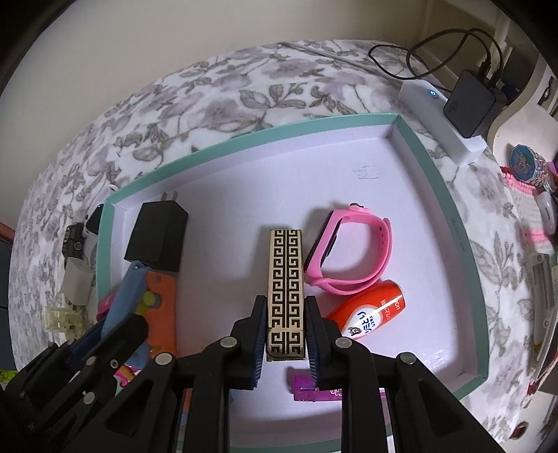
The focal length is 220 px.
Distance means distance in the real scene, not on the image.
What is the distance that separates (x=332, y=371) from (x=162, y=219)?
0.477ft

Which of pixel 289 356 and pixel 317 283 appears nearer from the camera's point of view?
pixel 289 356

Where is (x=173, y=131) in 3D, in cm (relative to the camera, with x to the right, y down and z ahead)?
(-13.0, -13.7, 20.5)

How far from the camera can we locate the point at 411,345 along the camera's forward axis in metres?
0.121

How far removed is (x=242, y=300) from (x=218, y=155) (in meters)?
0.116

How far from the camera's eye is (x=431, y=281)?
0.430ft

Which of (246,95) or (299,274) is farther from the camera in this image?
(246,95)

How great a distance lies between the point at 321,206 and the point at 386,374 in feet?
0.397

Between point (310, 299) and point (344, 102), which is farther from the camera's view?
point (344, 102)

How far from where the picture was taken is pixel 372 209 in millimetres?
151

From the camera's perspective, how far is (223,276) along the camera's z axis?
0.493 ft

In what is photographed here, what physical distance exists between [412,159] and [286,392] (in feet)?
0.681

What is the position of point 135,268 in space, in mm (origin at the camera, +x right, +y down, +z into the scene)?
(-99, 16, 119)

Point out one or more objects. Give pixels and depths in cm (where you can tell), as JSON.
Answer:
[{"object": "gold-and-black patterned bar", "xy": [285, 279], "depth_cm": 11.8}, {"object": "black adapter", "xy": [467, 105]}, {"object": "shallow teal-rimmed box", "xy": [446, 197], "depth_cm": 12.2}, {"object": "pink wristband", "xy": [352, 254], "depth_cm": 14.4}, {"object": "black charger", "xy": [157, 237], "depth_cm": 13.6}, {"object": "red tube", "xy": [370, 310], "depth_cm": 11.2}]

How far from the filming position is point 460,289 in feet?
0.387

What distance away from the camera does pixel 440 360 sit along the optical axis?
0.113 m

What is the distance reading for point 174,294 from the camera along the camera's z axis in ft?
0.481

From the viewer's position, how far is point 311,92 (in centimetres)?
19.5
